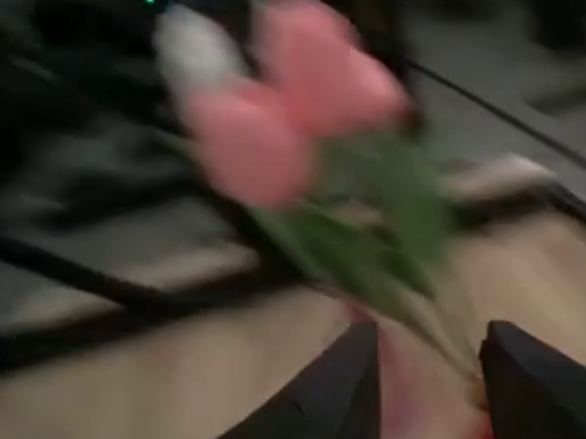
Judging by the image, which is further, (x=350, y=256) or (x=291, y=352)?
(x=291, y=352)

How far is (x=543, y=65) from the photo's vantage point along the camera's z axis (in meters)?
4.06

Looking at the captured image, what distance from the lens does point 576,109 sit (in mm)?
3148

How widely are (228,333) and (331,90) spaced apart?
483 millimetres

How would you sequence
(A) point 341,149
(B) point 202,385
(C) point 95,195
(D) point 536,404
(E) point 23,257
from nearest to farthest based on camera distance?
(D) point 536,404 → (A) point 341,149 → (B) point 202,385 → (E) point 23,257 → (C) point 95,195

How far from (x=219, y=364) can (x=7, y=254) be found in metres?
0.26

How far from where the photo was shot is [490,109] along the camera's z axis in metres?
3.56

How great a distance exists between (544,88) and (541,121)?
0.60 metres

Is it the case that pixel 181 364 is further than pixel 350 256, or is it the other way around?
pixel 181 364

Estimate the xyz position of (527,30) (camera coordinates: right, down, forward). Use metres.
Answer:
(1.960, -1.589, 4.581)

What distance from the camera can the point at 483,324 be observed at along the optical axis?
1.717ft

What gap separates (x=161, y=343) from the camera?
66.4 centimetres

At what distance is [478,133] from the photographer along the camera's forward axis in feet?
10.71

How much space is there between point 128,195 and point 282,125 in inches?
34.43

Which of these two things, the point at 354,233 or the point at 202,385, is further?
the point at 202,385

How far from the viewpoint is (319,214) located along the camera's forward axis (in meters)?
0.24

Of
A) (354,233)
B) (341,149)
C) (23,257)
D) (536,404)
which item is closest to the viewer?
(536,404)

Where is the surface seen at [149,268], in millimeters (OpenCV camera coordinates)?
(-200, 71, 847)

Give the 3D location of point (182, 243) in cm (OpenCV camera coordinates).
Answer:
(-16.4, 3.8, 90.1)

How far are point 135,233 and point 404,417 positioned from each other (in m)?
0.66

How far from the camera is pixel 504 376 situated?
0.281ft

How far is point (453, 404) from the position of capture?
447 millimetres

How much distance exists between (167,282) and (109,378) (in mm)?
179
